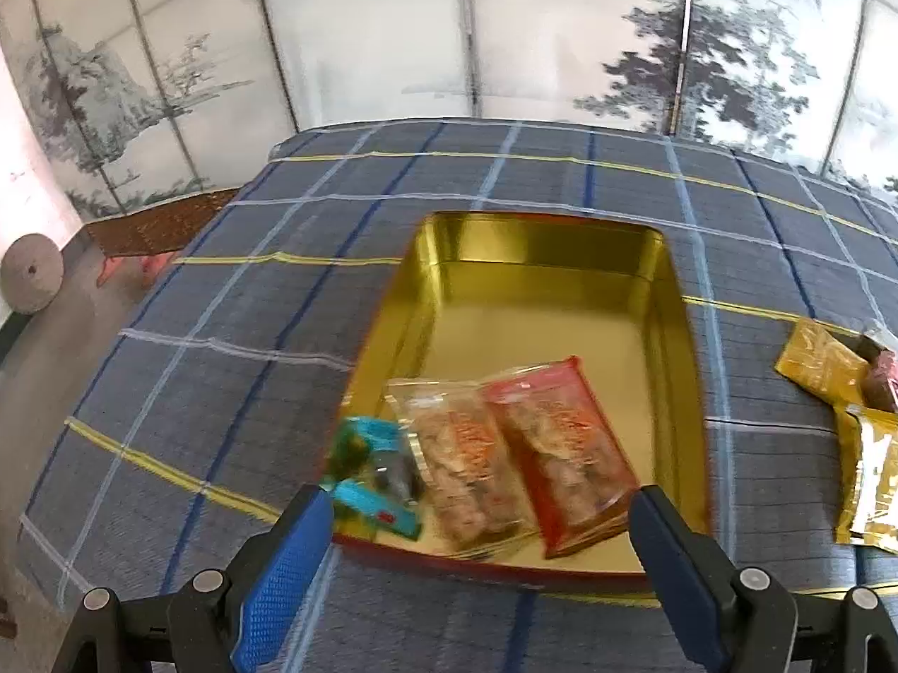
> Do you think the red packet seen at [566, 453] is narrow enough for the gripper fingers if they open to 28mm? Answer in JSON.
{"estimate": false}
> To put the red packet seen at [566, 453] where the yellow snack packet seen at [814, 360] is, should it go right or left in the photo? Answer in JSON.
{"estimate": "right"}
